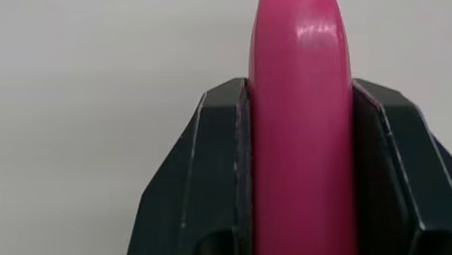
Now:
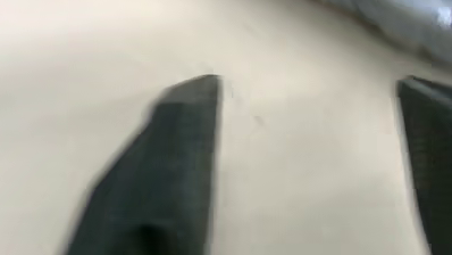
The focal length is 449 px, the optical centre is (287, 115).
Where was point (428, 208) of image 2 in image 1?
on the gripper
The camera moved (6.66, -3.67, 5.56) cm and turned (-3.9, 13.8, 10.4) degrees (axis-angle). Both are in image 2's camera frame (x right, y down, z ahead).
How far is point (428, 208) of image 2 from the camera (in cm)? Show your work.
In image 1: it moves with the camera, so can't triangulate
Estimated depth ~ 8.1 cm
